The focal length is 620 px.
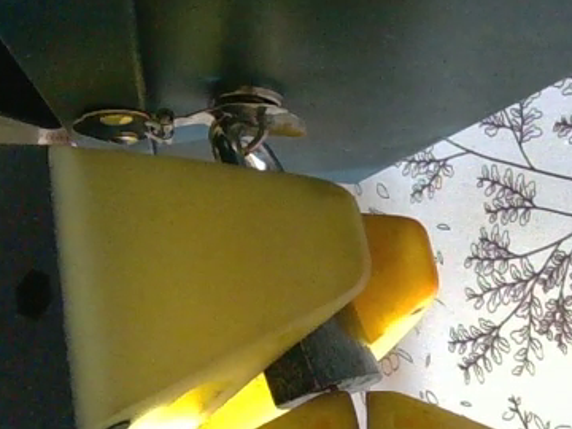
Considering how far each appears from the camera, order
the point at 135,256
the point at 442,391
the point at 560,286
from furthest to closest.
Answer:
the point at 442,391 → the point at 560,286 → the point at 135,256

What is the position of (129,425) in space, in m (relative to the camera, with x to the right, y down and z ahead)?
(-0.018, 0.024, 0.076)

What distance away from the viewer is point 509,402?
0.453ft

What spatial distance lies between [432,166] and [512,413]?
6.6 centimetres

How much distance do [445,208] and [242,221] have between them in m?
0.094

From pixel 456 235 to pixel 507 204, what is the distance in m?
0.019

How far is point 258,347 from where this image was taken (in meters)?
0.079

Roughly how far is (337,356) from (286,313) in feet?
0.069

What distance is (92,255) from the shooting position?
0.245 feet

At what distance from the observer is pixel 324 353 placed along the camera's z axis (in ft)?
0.306

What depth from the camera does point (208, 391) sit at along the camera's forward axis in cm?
8.2

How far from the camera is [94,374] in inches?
2.83

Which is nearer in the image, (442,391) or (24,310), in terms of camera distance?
(24,310)

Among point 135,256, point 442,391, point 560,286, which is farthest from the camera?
point 442,391

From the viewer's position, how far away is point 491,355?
14.4 cm

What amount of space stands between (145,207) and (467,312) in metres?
0.100

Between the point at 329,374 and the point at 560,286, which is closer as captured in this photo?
the point at 329,374

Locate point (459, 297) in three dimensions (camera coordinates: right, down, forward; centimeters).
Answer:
(4.4, 2.1, 15.4)

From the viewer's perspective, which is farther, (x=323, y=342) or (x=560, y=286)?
(x=560, y=286)

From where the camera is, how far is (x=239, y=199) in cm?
8.0

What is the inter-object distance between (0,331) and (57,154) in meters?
0.022

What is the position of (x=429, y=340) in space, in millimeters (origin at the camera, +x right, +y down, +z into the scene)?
(38, 34, 164)

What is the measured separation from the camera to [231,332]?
0.248ft
